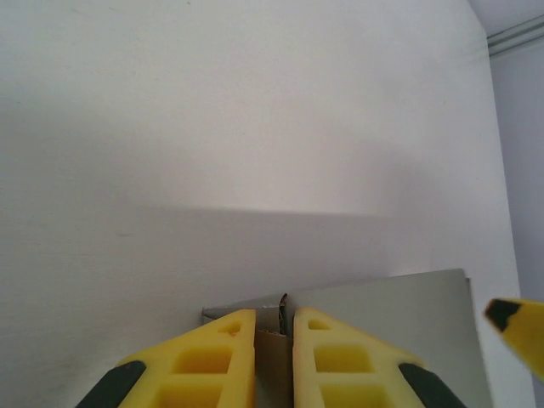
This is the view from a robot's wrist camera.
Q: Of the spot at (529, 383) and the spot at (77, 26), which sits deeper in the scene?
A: The spot at (529, 383) is more distant.
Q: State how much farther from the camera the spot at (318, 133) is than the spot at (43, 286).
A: My estimate is 98 mm.
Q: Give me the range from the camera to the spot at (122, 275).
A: Its depth is about 100 mm.
